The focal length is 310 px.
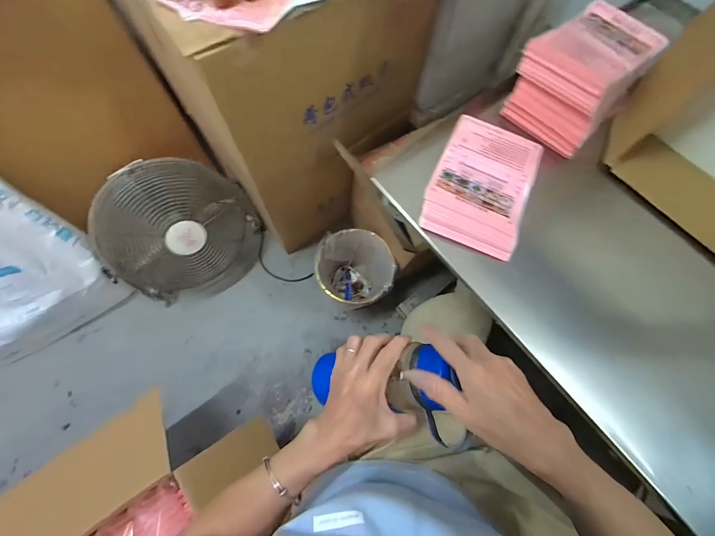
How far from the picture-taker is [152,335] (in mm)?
1045

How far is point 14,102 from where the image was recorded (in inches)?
28.52

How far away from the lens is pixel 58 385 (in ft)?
3.155

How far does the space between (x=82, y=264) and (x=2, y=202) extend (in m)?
0.213

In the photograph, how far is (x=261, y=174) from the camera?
0.675m

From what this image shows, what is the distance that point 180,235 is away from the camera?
83.8 cm

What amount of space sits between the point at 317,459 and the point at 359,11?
2.144ft

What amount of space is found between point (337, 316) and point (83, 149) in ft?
2.925

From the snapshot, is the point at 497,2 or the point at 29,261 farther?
the point at 29,261

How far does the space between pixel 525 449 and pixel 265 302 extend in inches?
36.51

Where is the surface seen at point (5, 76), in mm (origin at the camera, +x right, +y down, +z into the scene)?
(-768, -417, 683)

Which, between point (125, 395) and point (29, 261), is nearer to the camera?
point (29, 261)

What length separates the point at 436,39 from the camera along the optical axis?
27.22 inches

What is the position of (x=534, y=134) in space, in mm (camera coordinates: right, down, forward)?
(267, -203, 474)

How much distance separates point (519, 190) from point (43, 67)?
1.050 meters

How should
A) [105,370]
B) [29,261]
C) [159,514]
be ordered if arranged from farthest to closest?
1. [105,370]
2. [29,261]
3. [159,514]

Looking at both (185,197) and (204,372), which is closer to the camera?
(185,197)

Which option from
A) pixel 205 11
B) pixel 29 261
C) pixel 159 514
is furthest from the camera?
pixel 29 261

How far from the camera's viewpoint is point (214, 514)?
1.091 feet

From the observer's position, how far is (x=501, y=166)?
437mm

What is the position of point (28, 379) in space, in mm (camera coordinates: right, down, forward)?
(-995, 338, 946)

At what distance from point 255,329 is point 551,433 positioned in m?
0.954

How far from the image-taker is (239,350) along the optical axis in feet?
3.507
